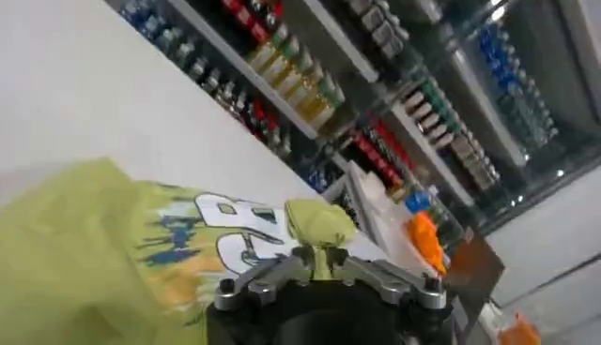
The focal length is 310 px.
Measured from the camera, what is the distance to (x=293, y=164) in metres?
1.436

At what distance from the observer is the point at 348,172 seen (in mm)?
1345

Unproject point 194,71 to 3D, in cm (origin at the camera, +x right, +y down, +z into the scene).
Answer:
(-42.6, -41.9, 123.1)

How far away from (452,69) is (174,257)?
5.152ft

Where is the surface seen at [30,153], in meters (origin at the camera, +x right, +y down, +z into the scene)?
(-0.207, -0.018, 0.235)

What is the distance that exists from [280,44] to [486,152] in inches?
55.22

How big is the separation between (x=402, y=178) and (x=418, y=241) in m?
0.495

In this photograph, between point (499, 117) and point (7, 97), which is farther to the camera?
point (499, 117)

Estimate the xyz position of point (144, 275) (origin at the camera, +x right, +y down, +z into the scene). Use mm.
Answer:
(-123, 77, 240)

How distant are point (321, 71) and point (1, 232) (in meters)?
1.269

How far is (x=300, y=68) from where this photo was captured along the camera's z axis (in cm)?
128.5

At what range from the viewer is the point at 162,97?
1.456 ft

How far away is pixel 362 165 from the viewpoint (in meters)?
1.579

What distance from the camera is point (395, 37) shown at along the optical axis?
1.288 meters

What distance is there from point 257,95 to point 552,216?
2.759m

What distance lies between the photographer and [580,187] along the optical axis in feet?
8.318

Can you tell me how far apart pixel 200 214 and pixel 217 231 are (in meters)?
0.026

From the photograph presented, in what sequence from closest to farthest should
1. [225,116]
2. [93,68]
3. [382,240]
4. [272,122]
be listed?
[93,68], [225,116], [382,240], [272,122]

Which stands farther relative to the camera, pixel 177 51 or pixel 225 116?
pixel 177 51

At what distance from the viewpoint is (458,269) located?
103.6 cm

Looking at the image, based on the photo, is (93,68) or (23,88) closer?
(23,88)

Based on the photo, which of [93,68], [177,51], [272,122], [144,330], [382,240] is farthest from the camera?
[272,122]

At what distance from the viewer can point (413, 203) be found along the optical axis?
41.46 inches
